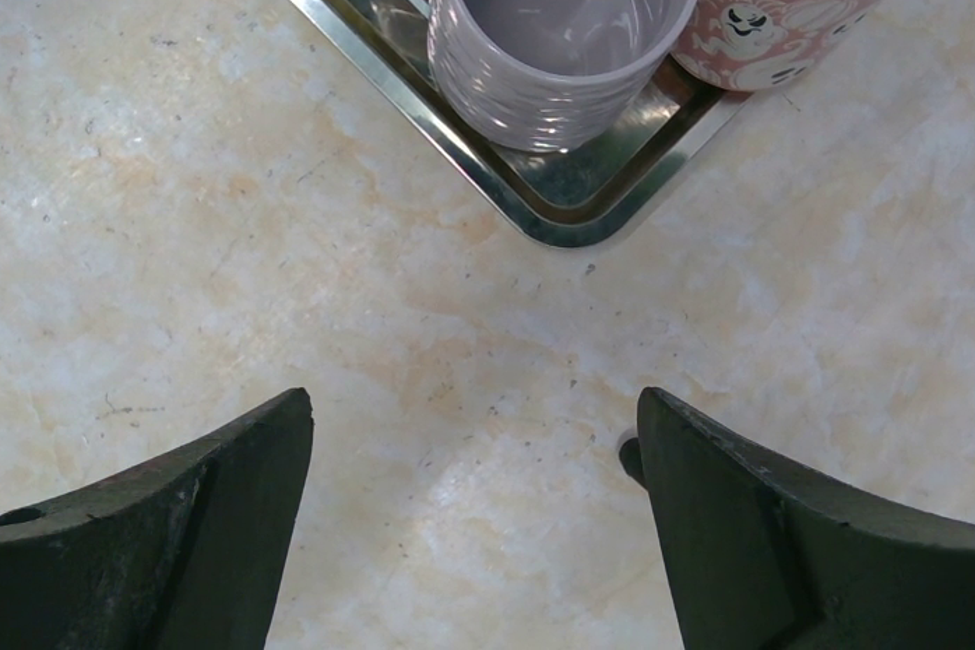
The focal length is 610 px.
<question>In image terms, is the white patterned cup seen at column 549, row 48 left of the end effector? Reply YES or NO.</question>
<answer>NO</answer>
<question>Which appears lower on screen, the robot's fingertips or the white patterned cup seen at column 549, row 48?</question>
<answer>the robot's fingertips</answer>
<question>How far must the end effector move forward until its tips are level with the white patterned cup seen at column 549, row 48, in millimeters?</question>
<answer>200 mm</answer>
